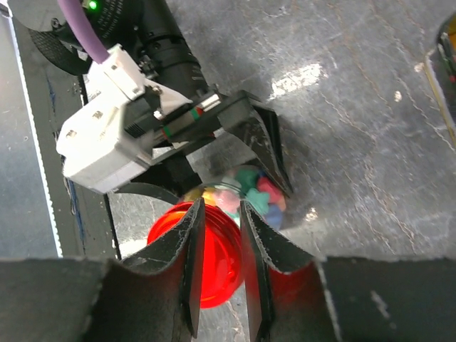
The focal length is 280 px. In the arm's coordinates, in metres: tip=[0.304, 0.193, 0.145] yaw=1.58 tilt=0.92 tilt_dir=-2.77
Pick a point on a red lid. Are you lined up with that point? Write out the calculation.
Red lid: pixel (222, 273)
Where the gripper would land, going straight down: (271, 193)
Gap right in the image ≈ -0.002 m
Gap up in the image ≈ -0.036 m
Image right, in the arm's axes = (cos(yaw), sin(yaw)) = (cos(1.58), sin(1.58)) = (-0.009, 1.000)
Image up, in the arm's axes = (-sin(yaw), cos(yaw)) = (-1.000, -0.009)
Move = gap right × image right + gap up × image up = -0.002 × (-0.009, 1.000) + (-0.036) × (-1.000, -0.009) = (0.036, -0.002) m
New position = tip + move = (0.304, 0.193) + (0.036, -0.002) = (0.340, 0.191) m
Distance to move = √(0.036² + (-0.002)²) = 0.036 m
Lined up (within 0.02 m)? 0.036 ≥ 0.02, so no
